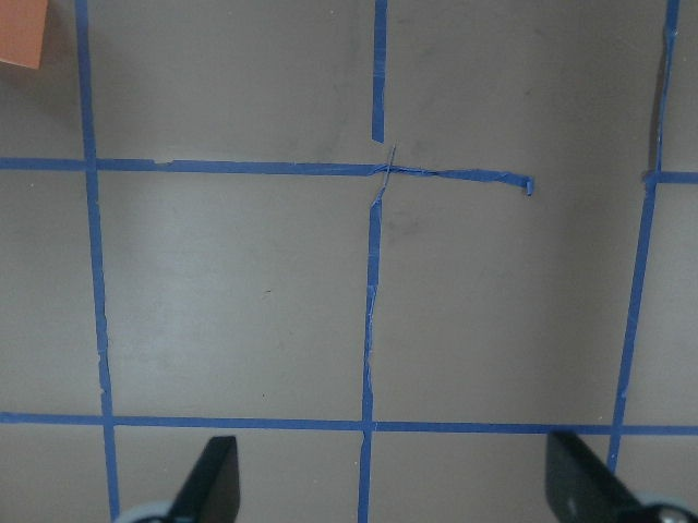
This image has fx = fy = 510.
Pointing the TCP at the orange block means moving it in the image up.
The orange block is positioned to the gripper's left.
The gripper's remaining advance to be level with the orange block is 244mm.
